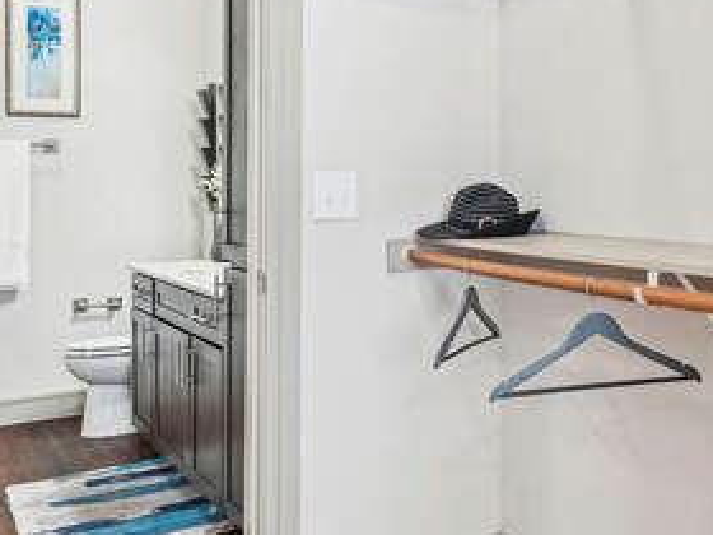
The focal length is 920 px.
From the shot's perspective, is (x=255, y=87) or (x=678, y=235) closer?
(x=678, y=235)

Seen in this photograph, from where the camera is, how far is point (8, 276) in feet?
14.9

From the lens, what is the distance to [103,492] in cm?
370

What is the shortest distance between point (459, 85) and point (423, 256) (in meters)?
0.53

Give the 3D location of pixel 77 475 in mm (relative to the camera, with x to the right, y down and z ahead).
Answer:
(-1036, 781, 3933)

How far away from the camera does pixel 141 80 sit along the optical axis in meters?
4.86

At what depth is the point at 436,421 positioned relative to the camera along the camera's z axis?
2.56 metres

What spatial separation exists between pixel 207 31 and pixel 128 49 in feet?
1.36

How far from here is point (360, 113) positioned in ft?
7.83

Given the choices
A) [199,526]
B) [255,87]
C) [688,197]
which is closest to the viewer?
[688,197]

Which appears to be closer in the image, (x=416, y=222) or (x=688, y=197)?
(x=688, y=197)

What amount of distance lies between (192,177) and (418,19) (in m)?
2.74

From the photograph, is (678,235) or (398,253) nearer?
(678,235)

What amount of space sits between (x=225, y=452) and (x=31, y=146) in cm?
217

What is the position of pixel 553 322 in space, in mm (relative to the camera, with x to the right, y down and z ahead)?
(508, 143, 2349)

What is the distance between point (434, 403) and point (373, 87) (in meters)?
0.86

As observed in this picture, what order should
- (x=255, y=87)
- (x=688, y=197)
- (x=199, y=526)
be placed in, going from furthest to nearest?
(x=199, y=526)
(x=255, y=87)
(x=688, y=197)

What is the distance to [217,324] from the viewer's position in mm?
3156

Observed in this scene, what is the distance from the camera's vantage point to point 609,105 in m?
2.11

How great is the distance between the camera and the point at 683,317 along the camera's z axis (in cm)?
193

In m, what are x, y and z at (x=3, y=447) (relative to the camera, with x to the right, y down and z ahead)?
(-1.45, 0.74, 4.38)

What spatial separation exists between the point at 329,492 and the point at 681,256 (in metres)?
1.19

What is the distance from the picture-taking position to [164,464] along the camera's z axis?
13.1 feet
